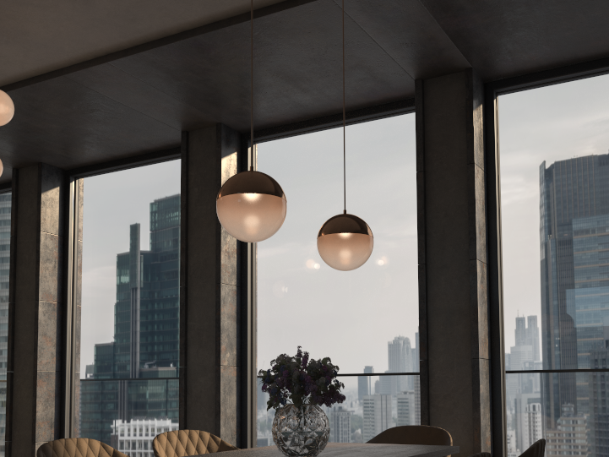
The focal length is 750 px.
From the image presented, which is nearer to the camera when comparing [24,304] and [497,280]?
[497,280]

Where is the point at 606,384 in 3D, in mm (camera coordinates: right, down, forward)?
(1782, 913, 4277)

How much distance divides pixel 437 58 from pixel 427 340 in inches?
67.4

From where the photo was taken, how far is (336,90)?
5144 mm

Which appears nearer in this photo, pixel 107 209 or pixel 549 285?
pixel 549 285

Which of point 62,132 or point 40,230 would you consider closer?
point 62,132

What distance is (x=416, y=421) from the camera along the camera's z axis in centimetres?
481

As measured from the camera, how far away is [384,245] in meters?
5.18

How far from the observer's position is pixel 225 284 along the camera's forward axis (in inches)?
217

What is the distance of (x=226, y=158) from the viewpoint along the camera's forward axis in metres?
5.72

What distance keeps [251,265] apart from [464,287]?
1803 millimetres

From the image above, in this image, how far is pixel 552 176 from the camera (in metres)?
4.69

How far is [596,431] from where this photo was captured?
425 cm

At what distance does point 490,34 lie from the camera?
14.3 ft

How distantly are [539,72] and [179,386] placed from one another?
329 cm

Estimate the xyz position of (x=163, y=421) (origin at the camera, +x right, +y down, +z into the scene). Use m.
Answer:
(-1.14, 1.55, 5.86)

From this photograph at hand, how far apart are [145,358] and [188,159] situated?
1.65m

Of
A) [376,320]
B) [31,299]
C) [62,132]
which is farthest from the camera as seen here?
[31,299]

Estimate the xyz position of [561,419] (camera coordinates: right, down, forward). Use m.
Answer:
(1.55, 1.14, 4.36)

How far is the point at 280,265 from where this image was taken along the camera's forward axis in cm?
558

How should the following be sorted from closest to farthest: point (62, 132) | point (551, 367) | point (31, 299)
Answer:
1. point (551, 367)
2. point (62, 132)
3. point (31, 299)

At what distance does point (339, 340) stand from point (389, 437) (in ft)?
5.06

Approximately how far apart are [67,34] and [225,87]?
3.43 ft
